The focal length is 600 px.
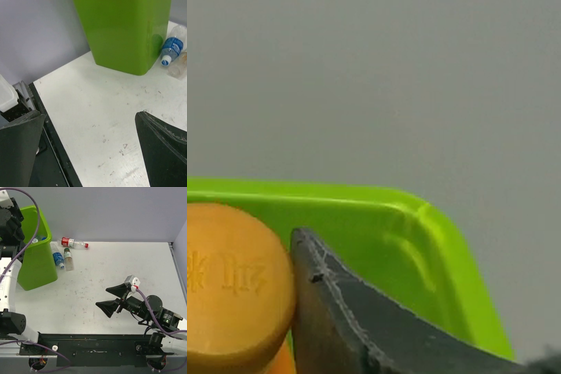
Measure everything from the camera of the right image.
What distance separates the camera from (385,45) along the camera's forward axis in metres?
0.45

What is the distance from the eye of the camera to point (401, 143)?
49.6 centimetres

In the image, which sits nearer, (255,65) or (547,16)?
(547,16)

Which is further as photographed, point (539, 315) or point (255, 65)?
point (539, 315)

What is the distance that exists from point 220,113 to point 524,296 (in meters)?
0.31

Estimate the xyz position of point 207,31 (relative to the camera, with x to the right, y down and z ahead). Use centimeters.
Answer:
(-13.6, -12.9, 47.1)

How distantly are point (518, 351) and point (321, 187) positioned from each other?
0.32m

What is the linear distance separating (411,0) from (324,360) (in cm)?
36.8

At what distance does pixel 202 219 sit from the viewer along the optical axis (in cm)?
12.1

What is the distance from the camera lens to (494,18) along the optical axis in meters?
0.42

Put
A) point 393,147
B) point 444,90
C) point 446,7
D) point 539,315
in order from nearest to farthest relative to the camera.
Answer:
point 446,7, point 444,90, point 393,147, point 539,315

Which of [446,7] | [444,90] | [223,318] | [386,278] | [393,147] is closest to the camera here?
[223,318]

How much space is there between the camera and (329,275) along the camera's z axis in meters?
0.11

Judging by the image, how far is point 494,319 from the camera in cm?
32.1

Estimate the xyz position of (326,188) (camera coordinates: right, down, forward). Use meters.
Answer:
(-0.030, 0.001, 0.372)

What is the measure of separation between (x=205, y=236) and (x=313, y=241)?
2.3 cm

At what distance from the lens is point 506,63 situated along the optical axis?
1.428ft

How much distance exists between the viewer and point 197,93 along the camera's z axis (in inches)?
20.16

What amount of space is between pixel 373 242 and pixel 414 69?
14.3 centimetres

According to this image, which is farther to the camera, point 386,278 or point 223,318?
point 386,278

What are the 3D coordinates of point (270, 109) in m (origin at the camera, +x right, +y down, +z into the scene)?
(-0.089, -0.067, 0.505)

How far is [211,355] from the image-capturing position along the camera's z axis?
0.342 feet

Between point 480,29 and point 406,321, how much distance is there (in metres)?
0.36
